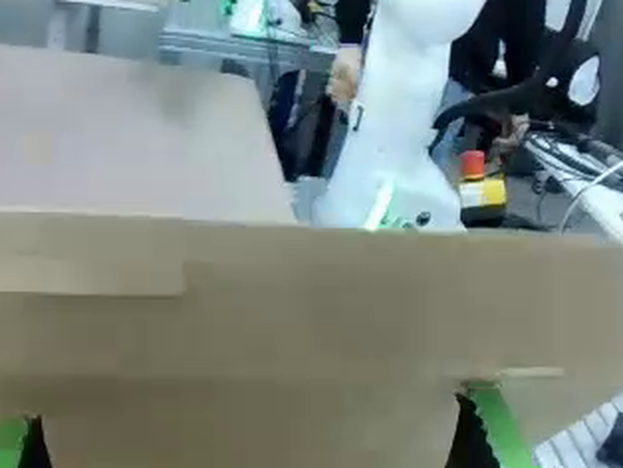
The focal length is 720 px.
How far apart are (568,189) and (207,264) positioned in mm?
1089

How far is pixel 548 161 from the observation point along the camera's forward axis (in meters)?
1.159

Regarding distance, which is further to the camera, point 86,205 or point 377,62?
point 377,62

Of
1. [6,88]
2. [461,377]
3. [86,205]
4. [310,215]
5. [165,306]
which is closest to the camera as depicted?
[165,306]

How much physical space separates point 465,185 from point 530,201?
0.602 ft

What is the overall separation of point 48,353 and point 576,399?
111mm

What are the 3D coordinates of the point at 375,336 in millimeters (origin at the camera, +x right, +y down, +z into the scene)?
(12, 18, 125)

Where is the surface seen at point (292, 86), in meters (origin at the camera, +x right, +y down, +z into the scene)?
(-0.056, -0.478, 2.301)

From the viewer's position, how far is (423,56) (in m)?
0.856

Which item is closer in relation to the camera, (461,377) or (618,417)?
(461,377)

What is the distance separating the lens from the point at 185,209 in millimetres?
656

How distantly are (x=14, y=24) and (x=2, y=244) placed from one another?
1962mm

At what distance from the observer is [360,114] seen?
2.970 ft

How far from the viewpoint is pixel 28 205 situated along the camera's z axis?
0.598 meters

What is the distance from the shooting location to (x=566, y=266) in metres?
0.126

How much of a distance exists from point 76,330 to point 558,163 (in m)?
1.139

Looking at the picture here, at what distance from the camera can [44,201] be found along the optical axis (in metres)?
0.609

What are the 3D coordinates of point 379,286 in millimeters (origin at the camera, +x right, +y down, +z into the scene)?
(11, 9, 119)

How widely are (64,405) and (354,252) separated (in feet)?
0.215

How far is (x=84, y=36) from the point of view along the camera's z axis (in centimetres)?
184.4

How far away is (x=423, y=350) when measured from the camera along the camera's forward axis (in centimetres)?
13.1

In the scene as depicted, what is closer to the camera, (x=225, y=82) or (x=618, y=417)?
(x=618, y=417)

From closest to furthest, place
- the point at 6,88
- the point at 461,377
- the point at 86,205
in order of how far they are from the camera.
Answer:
the point at 461,377
the point at 86,205
the point at 6,88
